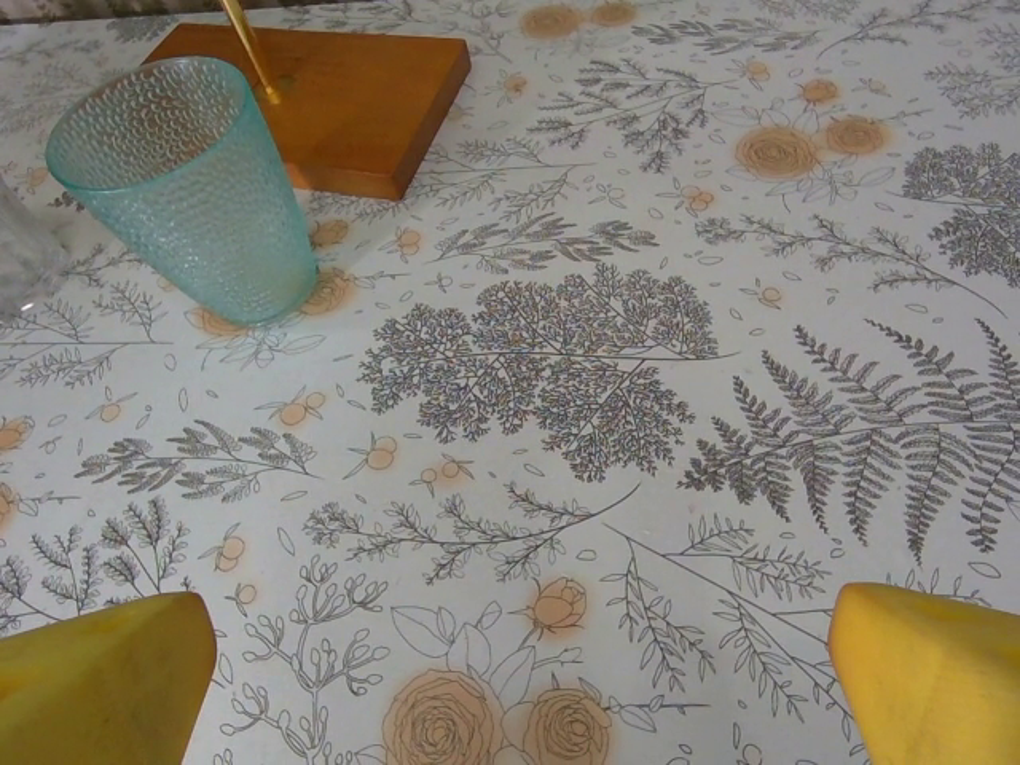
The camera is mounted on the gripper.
How wide is the translucent teal textured cup where the fingers would close on it? Give it in cm. Digits only.
7.1

Pick the nearer of the wooden block at pixel x=356, y=120 and the translucent teal textured cup.
translucent teal textured cup

Tell me the distance between the translucent teal textured cup at pixel x=168, y=155 and the wooden block at pixel x=356, y=120. Give it in cm. Digits only.
11.4

